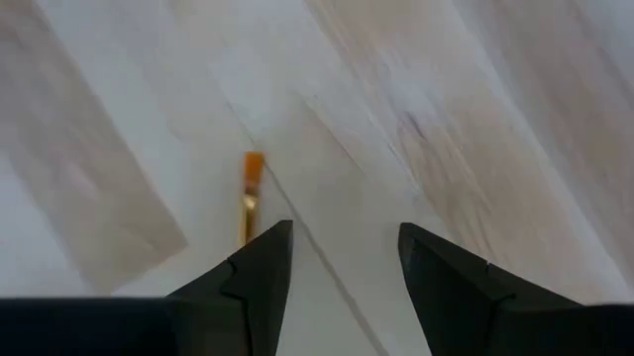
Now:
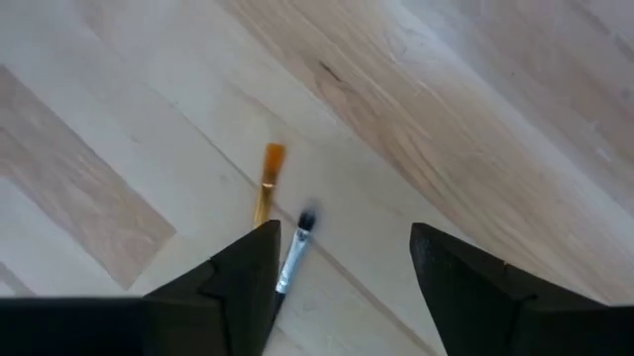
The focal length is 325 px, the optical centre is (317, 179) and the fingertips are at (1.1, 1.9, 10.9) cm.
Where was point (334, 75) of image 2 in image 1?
[419, 131]
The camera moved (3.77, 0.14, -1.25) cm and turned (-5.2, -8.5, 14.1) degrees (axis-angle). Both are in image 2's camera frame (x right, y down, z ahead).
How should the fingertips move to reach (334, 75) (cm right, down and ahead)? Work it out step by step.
In image 1: (419, 131)
Lens distortion: small
Corrected for the turn = (419, 131) rotated by (5.2, 8.5, -14.1) degrees = (457, 65)
Parallax in x = 457 - 334 = 123 px
Pixels from centre = 457 - 317 = 140 px
Depth = (focal length · move right - pixels from centre · move ahead) / parallax = (325 · 3.77 - 140 · (-1.25)) / 123 = (1225.25 - (-175)) / 123 = 1400.25 / 123 = 11.4 cm
Right of the camera = (x - centre x) · depth / focal length = (334 - 317) · 11.4 / 325 = 0.6 cm
Down from the camera = (y - centre y) · depth / focal length = (75 - 179) · 11.4 / 325 = -3.6 cm
Offset = (right, down, depth) - fingertips = (0.6, -3.6, 11.4) - (1.1, 1.9, 10.9) = (-0.5, -5.5, 0.5) cm
Would closing now pinch that exact spot? no
